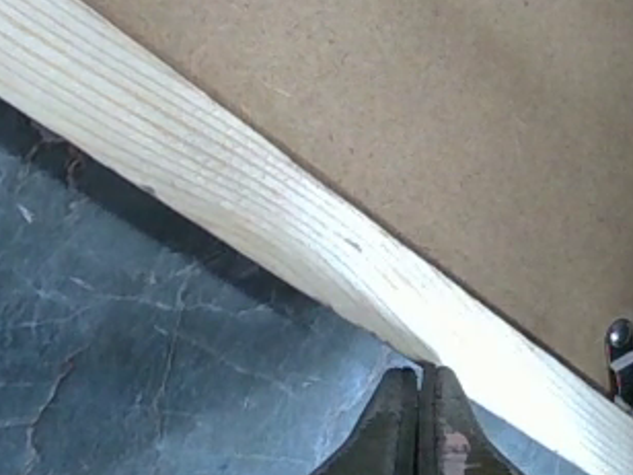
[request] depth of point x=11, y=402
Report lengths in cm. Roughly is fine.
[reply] About 14 centimetres
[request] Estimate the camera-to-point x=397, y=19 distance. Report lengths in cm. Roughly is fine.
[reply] About 14 centimetres
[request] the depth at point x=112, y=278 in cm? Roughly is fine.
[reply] About 14 centimetres
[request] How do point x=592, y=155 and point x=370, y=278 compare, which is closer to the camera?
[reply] Point x=370, y=278
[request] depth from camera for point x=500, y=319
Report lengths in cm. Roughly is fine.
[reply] About 15 centimetres
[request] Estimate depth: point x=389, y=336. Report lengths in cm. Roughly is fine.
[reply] About 14 centimetres
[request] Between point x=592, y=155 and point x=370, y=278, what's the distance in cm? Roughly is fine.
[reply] About 5 centimetres
